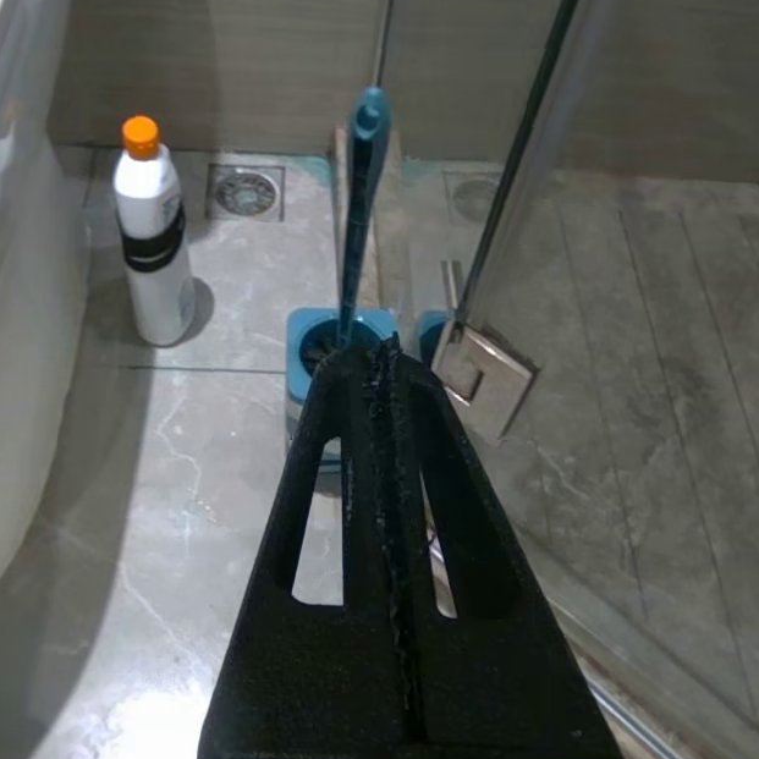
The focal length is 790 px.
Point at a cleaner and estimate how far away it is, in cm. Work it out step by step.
Position in the image: (148, 188)
Edges: (121, 235), (183, 225)
Span in pixels = √((183 - 121)² + (235 - 225)²) = 63 px
Real span ≈ 5.5 cm
Depth = focal length · real span / span in pixels = 790 · 5.5 / 63 = 69.0 cm
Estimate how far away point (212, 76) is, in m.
0.874
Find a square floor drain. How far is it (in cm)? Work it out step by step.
Position in the image: (240, 186)
Edges: (207, 191), (281, 194)
Span in pixels = √((281 - 207)² + (194 - 191)²) = 74 px
Real span ≈ 8.7 cm
Depth = focal length · real span / span in pixels = 790 · 8.7 / 74 = 92.9 cm
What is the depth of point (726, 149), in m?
0.317
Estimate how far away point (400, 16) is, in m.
0.777
